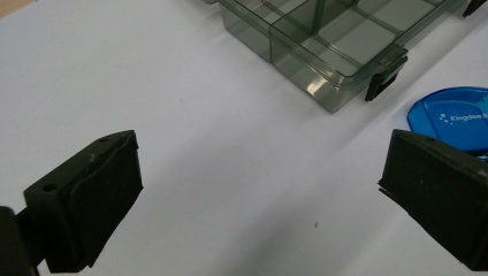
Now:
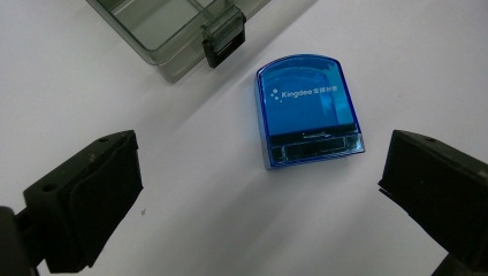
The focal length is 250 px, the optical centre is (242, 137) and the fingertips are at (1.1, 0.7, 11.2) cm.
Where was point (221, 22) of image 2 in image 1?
[394, 59]
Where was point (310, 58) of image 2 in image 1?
[469, 89]
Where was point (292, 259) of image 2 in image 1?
out of view
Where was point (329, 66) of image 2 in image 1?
out of view
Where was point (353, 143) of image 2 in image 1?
out of view
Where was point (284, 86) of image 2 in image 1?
[452, 111]
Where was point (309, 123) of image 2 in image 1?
[481, 143]
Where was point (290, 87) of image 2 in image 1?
[458, 112]
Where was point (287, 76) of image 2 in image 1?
[453, 103]
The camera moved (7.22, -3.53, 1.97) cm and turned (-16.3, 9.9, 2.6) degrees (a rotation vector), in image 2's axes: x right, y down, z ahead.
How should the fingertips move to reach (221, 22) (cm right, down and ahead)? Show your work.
Same point in image 1: (394, 59)
Lens distortion: small
Corrected for the turn = (394, 59) rotated by (16.3, -9.9, -2.6) degrees = (351, -24)
Parallax in x = 351 - 221 = 130 px
Pixels from centre = 351 - 242 = 109 px
Depth = (focal length * move right - pixels from centre * move ahead) / parallax = (250 * 7.22 - 109 * 1.97) / 130 = (1805 - 214.73) / 130 = 1590.27 / 130 = 12.2 cm
Right of the camera = (x - centre x) * depth / focal length = (221 - 242) * 12.2 / 250 = -1.0 cm
Down from the camera = (y - centre y) * depth / focal length = (22 - 137) * 12.2 / 250 = -5.6 cm
From the fingertips = (right, down, depth) - fingertips = (-1.0, -5.6, 12.2) - (1.1, 0.7, 11.2) = (-2.1, -6.3, 1.0) cm
Between the fingers? no
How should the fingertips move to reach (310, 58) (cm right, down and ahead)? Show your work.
Same point in image 1: (469, 89)
Lens distortion: small
Corrected for the turn = (469, 89) rotated by (16.3, -9.9, -2.6) degrees = (414, 11)
Parallax in x = 414 - 310 = 104 px
Pixels from centre = 414 - 242 = 172 px
Depth = (focal length * move right - pixels from centre * move ahead) / parallax = (250 * 7.22 - 172 * 1.97) / 104 = (1805 - 338.84) / 104 = 1466.16 / 104 = 14.1 cm
Right of the camera = (x - centre x) * depth / focal length = (310 - 242) * 14.1 / 250 = 3.8 cm
Down from the camera = (y - centre y) * depth / focal length = (58 - 137) * 14.1 / 250 = -4.5 cm
From the fingertips = (right, down, depth) - fingertips = (3.8, -4.5, 14.1) - (1.1, 0.7, 11.2) = (2.7, -5.2, 2.9) cm
Between the fingers? no
